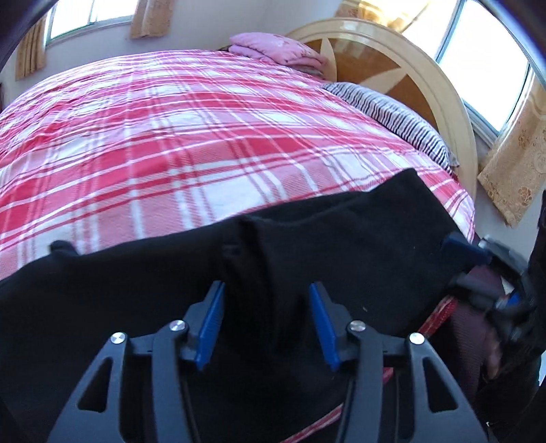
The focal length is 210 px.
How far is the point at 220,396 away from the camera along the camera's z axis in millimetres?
85

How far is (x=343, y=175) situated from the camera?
22.6cm

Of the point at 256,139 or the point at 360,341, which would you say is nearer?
the point at 360,341

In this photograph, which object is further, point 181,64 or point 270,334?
point 181,64

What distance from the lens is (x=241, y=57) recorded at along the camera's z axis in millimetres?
828

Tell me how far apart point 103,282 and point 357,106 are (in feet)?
2.923

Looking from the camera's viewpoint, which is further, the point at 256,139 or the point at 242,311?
the point at 256,139

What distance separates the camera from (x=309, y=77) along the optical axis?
31.66 inches

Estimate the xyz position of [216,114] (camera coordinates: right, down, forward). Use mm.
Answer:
(-75, -178, 271)

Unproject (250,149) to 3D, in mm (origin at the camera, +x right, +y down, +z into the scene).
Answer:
(-18, -93, 218)

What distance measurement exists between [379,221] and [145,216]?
19.5cm

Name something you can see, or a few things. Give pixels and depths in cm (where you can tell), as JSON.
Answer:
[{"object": "wooden headboard", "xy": [392, 61]}, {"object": "striped pillow", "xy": [392, 116], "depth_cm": 57.2}, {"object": "pink folded blanket", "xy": [276, 46]}, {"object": "red plaid bed", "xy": [171, 136], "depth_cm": 20.7}]

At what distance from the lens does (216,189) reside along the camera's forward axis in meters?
0.174

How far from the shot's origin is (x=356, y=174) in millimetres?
233

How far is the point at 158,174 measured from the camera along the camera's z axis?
0.162 m

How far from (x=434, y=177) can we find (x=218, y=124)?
0.436 meters

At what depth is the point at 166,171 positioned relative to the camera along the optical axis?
16.6 cm

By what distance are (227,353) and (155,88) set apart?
0.460m
